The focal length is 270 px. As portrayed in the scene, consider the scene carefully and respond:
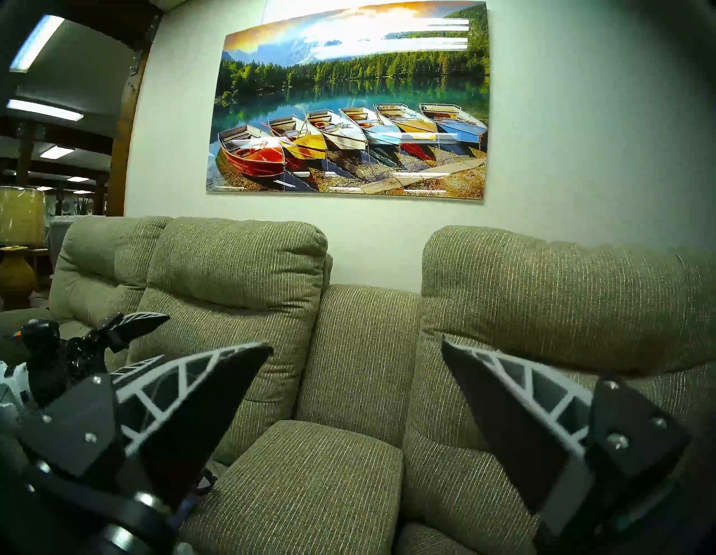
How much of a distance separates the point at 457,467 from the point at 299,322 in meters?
0.49

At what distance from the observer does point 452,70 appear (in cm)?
88.6

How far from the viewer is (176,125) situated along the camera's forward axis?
1.26 metres

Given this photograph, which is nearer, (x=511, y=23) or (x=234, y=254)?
(x=234, y=254)

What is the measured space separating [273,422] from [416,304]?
486 millimetres

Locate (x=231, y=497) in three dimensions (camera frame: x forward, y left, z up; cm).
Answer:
(37.3, 19.7, -36.3)

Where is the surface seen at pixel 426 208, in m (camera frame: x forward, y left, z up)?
(0.965, -0.260, 0.228)

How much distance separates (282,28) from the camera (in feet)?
3.43

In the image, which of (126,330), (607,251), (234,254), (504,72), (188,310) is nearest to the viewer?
(126,330)

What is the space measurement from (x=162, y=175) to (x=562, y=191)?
1.80m

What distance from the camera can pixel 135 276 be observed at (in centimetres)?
83.1

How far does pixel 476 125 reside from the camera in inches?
34.98

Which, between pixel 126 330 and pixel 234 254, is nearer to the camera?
pixel 126 330

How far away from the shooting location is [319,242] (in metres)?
0.78

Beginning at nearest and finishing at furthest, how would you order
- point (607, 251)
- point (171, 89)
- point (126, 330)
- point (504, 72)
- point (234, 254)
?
point (126, 330), point (607, 251), point (234, 254), point (504, 72), point (171, 89)

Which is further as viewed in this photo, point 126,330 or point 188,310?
point 188,310

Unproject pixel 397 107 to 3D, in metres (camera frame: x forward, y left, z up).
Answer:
(0.956, -0.161, 0.608)

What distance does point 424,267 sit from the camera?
68.3cm

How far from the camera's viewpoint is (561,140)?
812mm

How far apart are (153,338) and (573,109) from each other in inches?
61.45

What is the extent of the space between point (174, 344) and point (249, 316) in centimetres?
24.8

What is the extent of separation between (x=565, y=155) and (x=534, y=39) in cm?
46.5

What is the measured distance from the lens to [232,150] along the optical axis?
1172 millimetres
